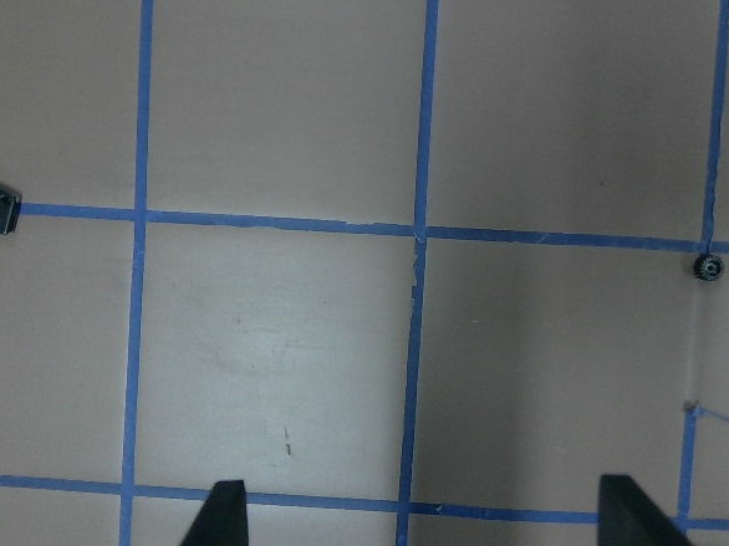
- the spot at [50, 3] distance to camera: 0.498 m
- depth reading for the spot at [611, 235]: 0.488 m
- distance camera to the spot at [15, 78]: 0.500 m
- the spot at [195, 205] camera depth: 0.498 m
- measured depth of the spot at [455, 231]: 0.492 m
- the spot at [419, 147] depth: 0.491 m
